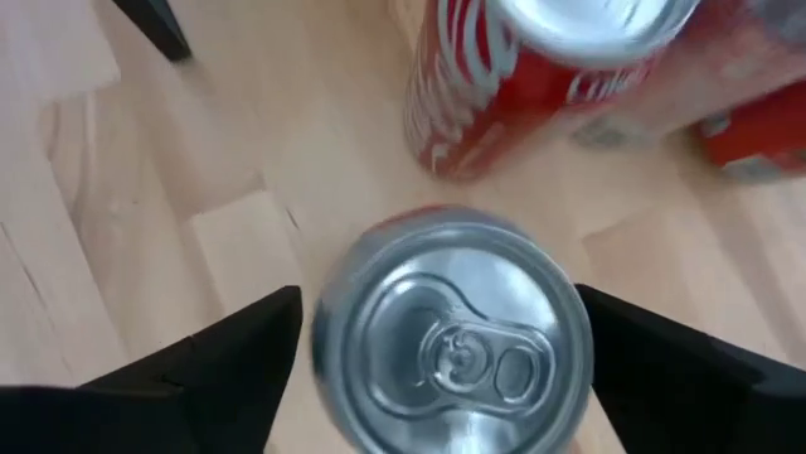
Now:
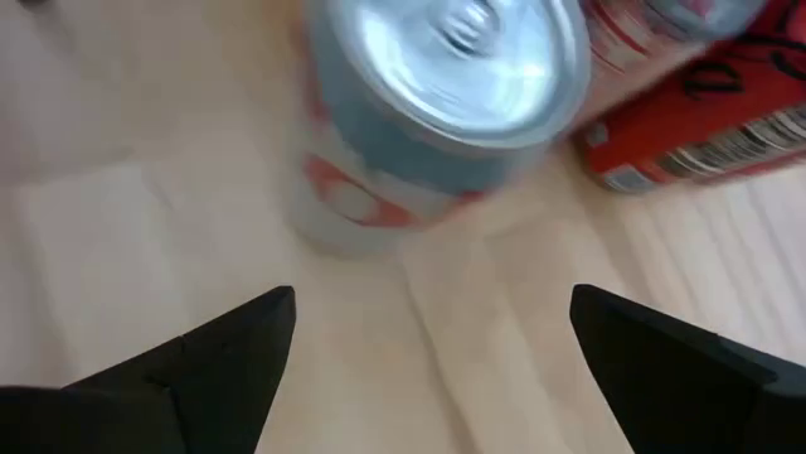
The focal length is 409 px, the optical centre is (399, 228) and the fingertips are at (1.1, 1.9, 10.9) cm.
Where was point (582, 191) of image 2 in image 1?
[696, 182]
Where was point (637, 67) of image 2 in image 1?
[765, 75]
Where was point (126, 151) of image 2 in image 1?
[258, 180]
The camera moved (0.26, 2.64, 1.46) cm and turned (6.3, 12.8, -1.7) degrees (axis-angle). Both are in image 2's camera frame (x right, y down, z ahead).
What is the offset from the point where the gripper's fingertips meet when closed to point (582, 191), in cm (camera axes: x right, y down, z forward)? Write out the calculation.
In image 1: (696, 182)
Lens distortion: small
Without the rotation = (696, 182) rotated by (-6.3, -12.8, 1.7) degrees = (574, 237)
Shift in y = 237 - 191 = 46 px
Pixels from centre = 237 - 228 = 9 px
Depth = (focal length × move down - pixels from centre × move ahead) / shift = (409 × 2.64 - 9 × 1.46) / 46 = (1079.76 - 13.14) / 46 = 1066.62 / 46 = 23.2 cm
Right of the camera = (x - centre x) × depth / focal length = (582 - 399) × 23.2 / 409 = 10.4 cm
Down from the camera = (y - centre y) × depth / focal length = (191 - 228) × 23.2 / 409 = -2.1 cm
From the fingertips = (right, down, depth) - fingertips = (10.4, -2.1, 23.2) - (1.1, 1.9, 10.9) = (9.3, -4.0, 12.3) cm
Between the fingers? no
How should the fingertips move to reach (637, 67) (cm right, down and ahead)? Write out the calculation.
In image 1: (765, 75)
Lens distortion: small
Without the rotation = (765, 75) rotated by (-6.3, -12.8, 1.7) degrees = (621, 150)
Shift in y = 150 - 67 = 83 px
Pixels from centre = 150 - 228 = -78 px
Depth = (focal length × move down - pixels from centre × move ahead) / shift = (409 × 2.64 - (-78) × 1.46) / 83 = (1079.76 - (-113.88)) / 83 = 1193.64 / 83 = 14.4 cm
Right of the camera = (x - centre x) × depth / focal length = (637 - 399) × 14.4 / 409 = 8.4 cm
Down from the camera = (y - centre y) × depth / focal length = (67 - 228) × 14.4 / 409 = -5.7 cm
From the fingertips = (right, down, depth) - fingertips = (8.4, -5.7, 14.4) - (1.1, 1.9, 10.9) = (7.3, -7.6, 3.5) cm
Between the fingers? no
